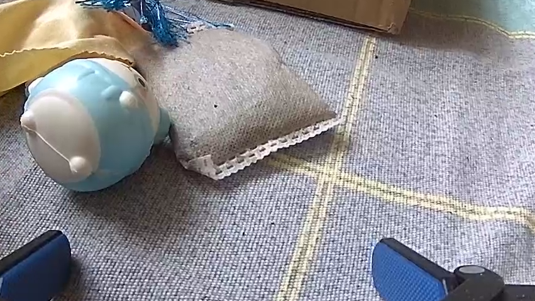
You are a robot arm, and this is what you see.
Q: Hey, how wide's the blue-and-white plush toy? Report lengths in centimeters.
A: The blue-and-white plush toy: about 4.5 cm.
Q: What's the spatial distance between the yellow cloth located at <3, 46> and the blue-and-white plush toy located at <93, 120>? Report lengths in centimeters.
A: The distance is about 9.0 cm.
